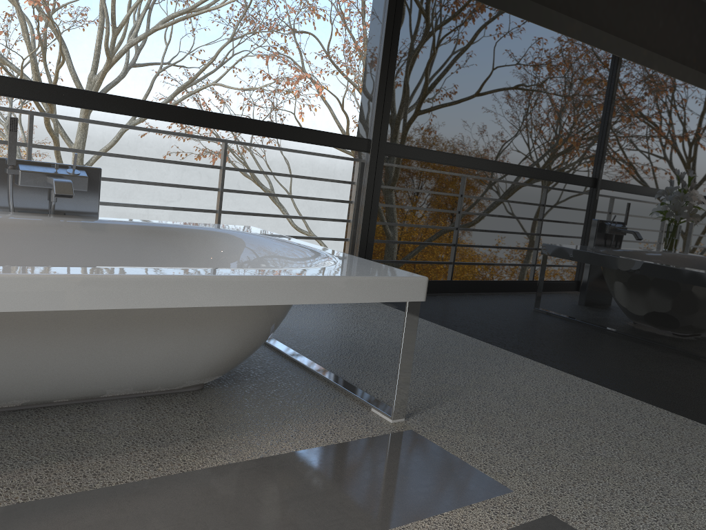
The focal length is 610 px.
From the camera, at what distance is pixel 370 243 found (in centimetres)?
423

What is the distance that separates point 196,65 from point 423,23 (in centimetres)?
220

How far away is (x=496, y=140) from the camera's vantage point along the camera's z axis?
10.9ft

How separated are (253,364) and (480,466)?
1.06 m

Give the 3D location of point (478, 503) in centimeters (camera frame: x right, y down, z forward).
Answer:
(33, 64, 160)

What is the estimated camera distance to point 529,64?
3167 mm

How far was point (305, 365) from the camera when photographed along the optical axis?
252cm

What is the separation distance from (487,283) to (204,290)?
2.10 metres

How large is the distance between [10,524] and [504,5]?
3.19m

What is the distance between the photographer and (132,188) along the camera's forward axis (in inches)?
191

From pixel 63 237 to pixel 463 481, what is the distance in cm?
177

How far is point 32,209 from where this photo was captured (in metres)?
2.56

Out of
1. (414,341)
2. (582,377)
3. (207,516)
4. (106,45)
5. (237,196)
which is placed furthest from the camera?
(106,45)

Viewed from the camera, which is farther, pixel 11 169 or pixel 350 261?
pixel 11 169

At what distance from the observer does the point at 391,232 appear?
4.04m

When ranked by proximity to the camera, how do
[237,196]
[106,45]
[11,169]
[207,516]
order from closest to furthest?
[207,516], [11,169], [237,196], [106,45]

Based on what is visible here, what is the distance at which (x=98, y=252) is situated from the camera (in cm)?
249

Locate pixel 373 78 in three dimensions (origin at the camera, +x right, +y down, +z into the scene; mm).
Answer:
(282, -2501, 8478)

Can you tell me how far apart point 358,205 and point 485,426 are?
6.42m

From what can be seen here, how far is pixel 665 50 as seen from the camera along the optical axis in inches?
102

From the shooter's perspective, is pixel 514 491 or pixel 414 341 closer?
pixel 514 491

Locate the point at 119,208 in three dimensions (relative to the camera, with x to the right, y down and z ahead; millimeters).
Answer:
(-1809, -388, 4738)

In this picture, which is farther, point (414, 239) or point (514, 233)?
point (414, 239)
